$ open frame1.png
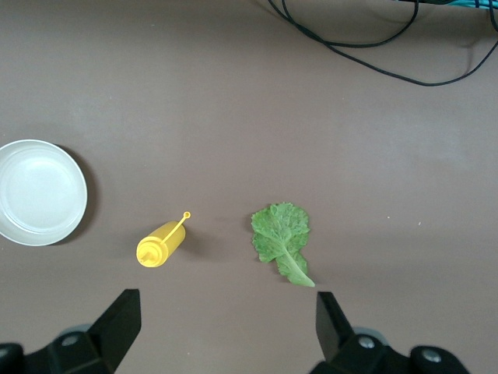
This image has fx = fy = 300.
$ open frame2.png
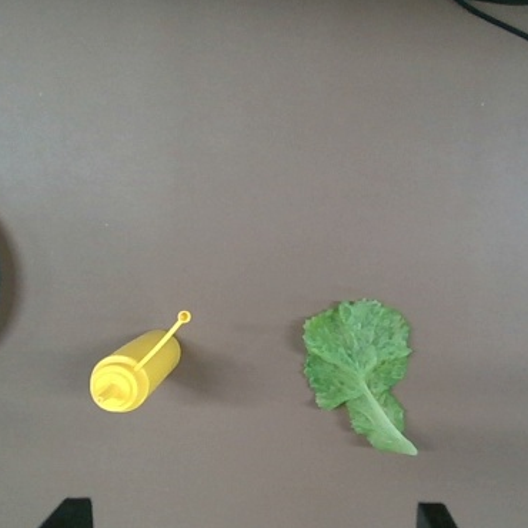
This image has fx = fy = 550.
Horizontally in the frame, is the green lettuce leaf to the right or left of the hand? right
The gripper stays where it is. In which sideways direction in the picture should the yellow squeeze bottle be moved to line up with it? right
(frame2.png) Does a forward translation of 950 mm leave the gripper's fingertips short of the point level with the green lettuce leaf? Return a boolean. false
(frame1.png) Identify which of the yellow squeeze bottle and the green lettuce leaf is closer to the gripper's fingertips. the yellow squeeze bottle
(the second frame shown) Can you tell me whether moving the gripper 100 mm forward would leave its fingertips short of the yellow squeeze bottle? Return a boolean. true
